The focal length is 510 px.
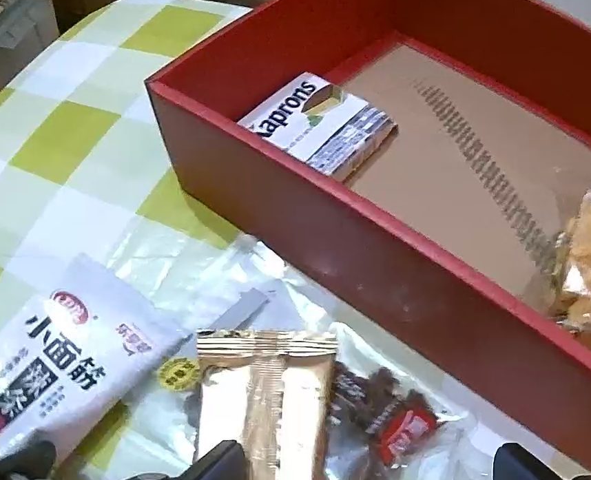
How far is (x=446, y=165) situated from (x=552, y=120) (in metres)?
0.083

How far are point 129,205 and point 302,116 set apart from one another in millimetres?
96

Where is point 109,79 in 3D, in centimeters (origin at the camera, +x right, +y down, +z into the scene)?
(-12.2, -10.7, 30.9)

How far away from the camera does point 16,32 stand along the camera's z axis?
1.241ft

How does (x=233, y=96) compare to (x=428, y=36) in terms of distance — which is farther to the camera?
(x=428, y=36)

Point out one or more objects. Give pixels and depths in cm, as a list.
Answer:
- gold wrapper (268, 425): 15.7 cm
- red box (433, 295): 16.2 cm
- round worktop (20, 143): 28.7 cm

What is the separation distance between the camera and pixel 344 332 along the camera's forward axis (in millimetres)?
209

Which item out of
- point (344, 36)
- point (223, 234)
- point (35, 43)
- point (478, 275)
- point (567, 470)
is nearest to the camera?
point (478, 275)

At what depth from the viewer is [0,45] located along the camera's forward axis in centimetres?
36.7

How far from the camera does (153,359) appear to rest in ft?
0.649

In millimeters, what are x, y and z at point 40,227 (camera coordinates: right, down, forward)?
(-136, -11, 250)

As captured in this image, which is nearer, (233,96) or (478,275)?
(478,275)

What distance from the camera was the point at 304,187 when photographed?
0.561 feet

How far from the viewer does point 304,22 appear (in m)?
0.251

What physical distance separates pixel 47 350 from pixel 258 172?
0.360 ft

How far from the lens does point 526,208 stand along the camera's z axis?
237mm

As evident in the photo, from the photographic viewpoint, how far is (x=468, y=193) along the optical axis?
24.2cm

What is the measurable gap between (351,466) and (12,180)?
0.806 feet
